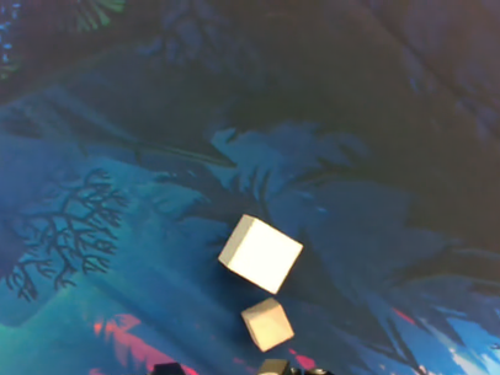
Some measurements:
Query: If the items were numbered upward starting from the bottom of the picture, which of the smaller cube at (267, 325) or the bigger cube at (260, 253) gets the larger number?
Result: the bigger cube
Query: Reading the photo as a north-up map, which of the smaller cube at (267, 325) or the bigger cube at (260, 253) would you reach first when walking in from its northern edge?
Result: the bigger cube
